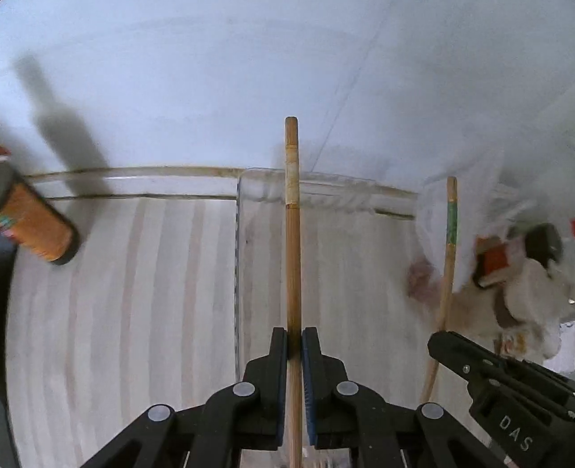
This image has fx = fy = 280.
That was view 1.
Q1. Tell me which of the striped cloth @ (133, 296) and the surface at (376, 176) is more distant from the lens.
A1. the surface at (376, 176)

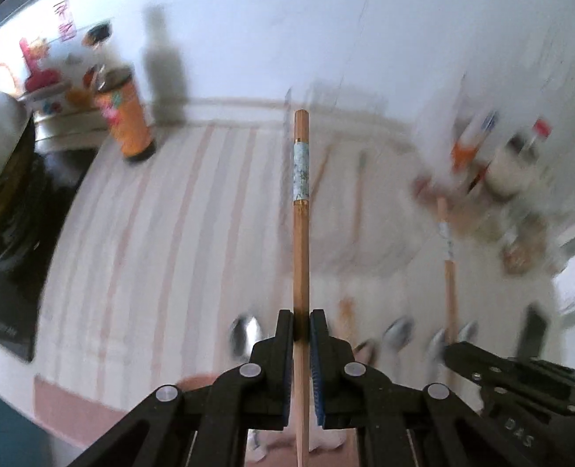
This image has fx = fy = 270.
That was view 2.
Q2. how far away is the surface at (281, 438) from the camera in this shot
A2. 9.8 inches

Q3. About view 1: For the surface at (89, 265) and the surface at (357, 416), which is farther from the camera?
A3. the surface at (89, 265)

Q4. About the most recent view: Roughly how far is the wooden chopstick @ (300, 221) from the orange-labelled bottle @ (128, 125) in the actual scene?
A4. 14.1 inches

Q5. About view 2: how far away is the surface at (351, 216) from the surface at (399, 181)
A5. 4.9 inches

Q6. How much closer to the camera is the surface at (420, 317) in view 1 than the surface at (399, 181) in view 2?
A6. 3.6 inches

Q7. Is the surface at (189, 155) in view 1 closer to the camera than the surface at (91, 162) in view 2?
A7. yes

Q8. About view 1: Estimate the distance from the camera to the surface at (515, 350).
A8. 13.7 inches

